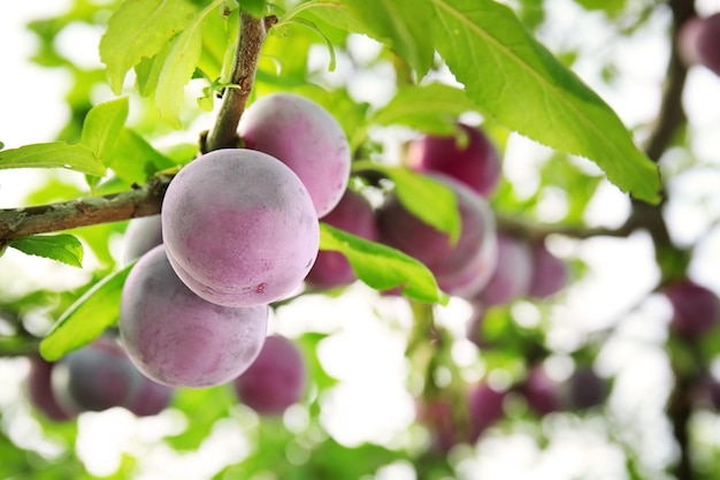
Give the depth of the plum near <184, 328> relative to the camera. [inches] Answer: 14.2 inches.
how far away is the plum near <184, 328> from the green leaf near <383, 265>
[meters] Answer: 0.076 meters.
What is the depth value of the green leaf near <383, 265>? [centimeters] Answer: 39.7 centimeters.
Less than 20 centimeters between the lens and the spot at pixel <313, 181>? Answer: No.
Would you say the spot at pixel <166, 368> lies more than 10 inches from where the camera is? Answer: Yes.
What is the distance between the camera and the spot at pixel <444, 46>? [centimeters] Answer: 36.7 centimeters.
